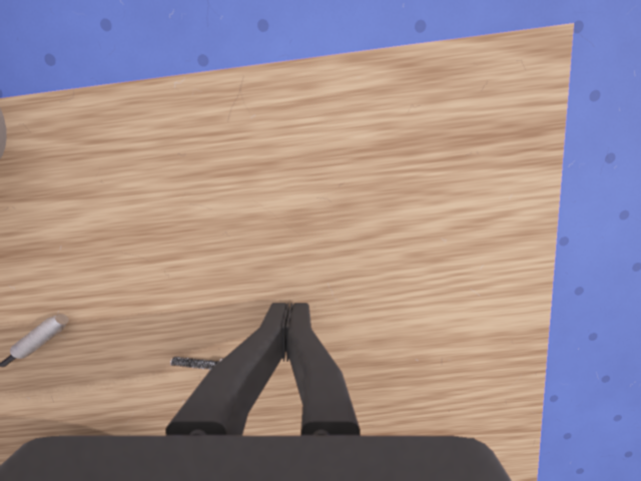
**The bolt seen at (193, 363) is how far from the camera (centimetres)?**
18.0 cm.

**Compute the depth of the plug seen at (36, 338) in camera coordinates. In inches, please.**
6.8 in.

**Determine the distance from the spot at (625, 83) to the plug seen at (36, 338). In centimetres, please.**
35.8 cm.

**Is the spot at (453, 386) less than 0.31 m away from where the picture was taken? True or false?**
True.

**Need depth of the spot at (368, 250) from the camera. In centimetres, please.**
17.0 cm.

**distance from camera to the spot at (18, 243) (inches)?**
6.7 in.

